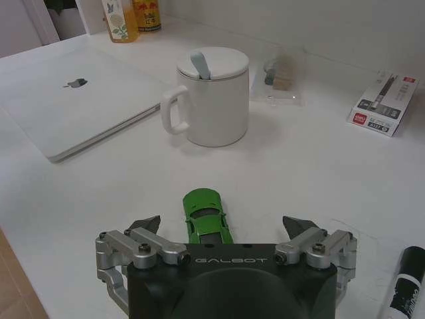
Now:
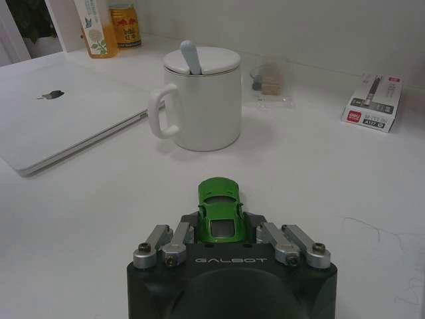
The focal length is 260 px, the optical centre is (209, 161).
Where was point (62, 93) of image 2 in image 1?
[86, 81]
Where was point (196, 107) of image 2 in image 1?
[204, 109]
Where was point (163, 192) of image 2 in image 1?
[171, 184]
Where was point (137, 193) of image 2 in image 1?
[148, 184]
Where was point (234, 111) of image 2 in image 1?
[241, 111]
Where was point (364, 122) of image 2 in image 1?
[369, 125]
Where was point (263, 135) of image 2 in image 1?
[268, 133]
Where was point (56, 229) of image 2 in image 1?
[80, 212]
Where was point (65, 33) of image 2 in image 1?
[88, 15]
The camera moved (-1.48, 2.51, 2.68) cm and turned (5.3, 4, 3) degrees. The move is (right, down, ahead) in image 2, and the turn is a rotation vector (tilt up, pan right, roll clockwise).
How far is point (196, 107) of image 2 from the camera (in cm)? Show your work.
Match in image 1: (204, 109)
Lens distortion: small
With the camera's turn undone = (204, 109) rotated by (-5.3, -4, -3) degrees = (184, 134)
Parallax in y = 134 - 107 = 27 px
Pixels from centre = 134 - 161 = -27 px
Depth = (focal length * move down - pixels from centre * move ahead) / parallax = (260 * 2.51 - (-27) * 2.68) / 27 = (652.6 - (-72.36)) / 27 = 724.96 / 27 = 26.9 cm
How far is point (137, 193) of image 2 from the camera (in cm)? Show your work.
Match in image 1: (148, 184)
Lens distortion: small
With the camera's turn undone = (148, 184) rotated by (-5.3, -4, -3) degrees = (130, 213)
Parallax in y = 213 - 193 = 20 px
Pixels from centre = 213 - 161 = 52 px
Depth = (focal length * move down - pixels from centre * move ahead) / parallax = (260 * 2.51 - 52 * 2.68) / 20 = (652.6 - 139.36) / 20 = 513.24 / 20 = 25.7 cm
